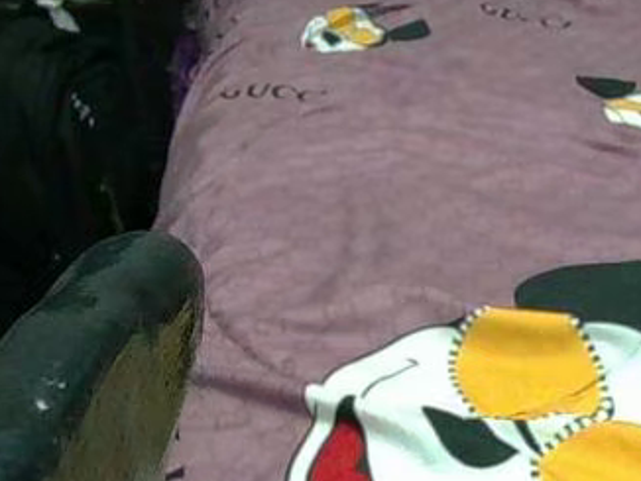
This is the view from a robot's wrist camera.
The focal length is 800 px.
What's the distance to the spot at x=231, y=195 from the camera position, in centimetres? It's 53.7cm away.
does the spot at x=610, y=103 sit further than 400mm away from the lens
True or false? true
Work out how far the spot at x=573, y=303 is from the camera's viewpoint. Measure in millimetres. Roughly 397mm.
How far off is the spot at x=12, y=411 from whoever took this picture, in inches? I'd say 2.5in.
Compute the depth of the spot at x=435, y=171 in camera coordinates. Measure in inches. Its depth is about 21.4in.
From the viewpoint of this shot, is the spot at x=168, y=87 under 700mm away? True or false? false
